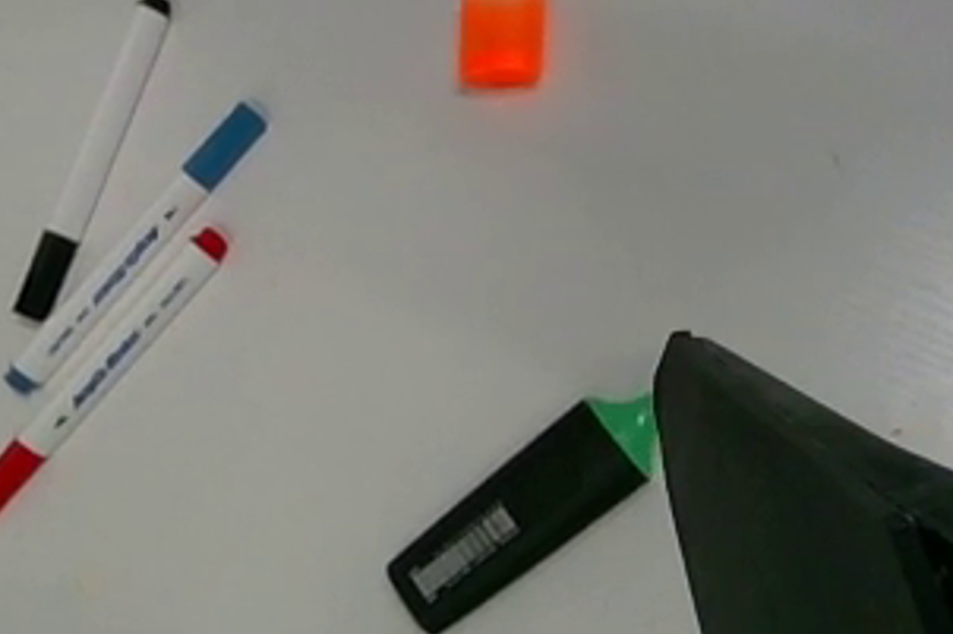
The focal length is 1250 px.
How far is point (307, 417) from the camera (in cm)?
37.5
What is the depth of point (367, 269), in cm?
38.4
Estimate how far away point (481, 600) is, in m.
0.331
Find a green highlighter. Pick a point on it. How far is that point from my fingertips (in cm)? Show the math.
Where the fingertips would meet: at (296, 373), depth ≈ 14.9 cm
Green highlighter: at (569, 477), depth ≈ 32.5 cm
Ahead = object depth - fingertip depth = 32.5 - 14.9 = 17.6 cm
Right of the fingertips ≈ 6.5 cm
Down from the fingertips ≈ 5.0 cm
Straight-line distance = √(ahead² + right² + down²) = √(17.6² + 6.5² + 5.0²) = 19.4 cm
